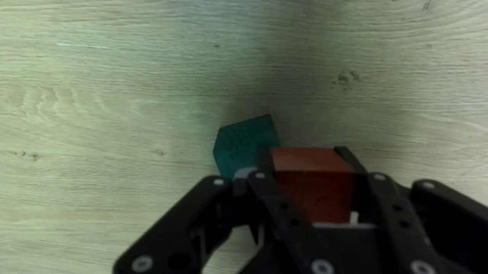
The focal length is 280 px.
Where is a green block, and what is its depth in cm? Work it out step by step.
Pixel: (249, 134)
Endpoints: (214, 156), (277, 135)
Size in the image = sqrt((277 - 214)^2 + (156 - 135)^2) = 66 px
Physical size ≈ 5.4 cm
Depth = focal length * physical size / size in the image = 280 * 5.4 / 66 = 22.9 cm
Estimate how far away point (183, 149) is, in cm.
27.7
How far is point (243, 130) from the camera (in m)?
0.242
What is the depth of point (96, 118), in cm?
26.6
